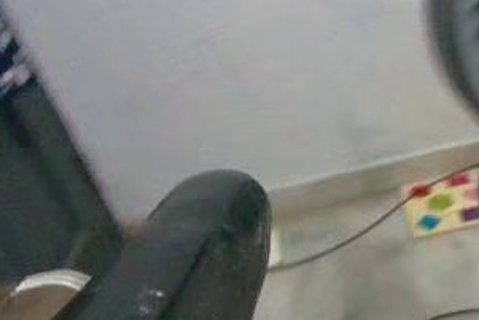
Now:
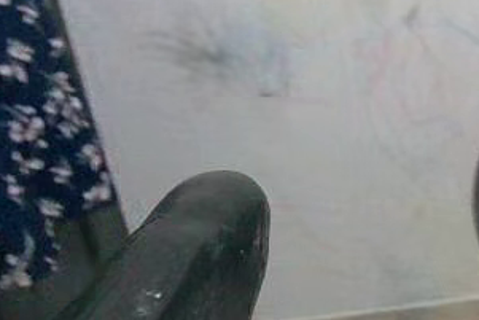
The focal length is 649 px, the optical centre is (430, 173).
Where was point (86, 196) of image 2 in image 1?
[0, 83]
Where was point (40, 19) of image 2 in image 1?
out of view
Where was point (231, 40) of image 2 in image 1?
out of view
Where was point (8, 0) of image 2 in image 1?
out of view
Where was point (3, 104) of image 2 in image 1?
out of view
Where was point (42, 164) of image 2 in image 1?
out of view
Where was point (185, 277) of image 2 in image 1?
on the gripper
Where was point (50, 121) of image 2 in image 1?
out of view
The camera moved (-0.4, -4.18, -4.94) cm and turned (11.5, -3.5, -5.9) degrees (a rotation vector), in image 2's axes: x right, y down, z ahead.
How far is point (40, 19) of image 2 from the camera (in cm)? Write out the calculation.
Match in image 1: out of view, so can't triangulate
Depth ~ 95.2 cm
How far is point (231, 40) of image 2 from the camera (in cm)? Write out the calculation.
Match in image 1: out of view, so can't triangulate
Depth ~ 122.2 cm
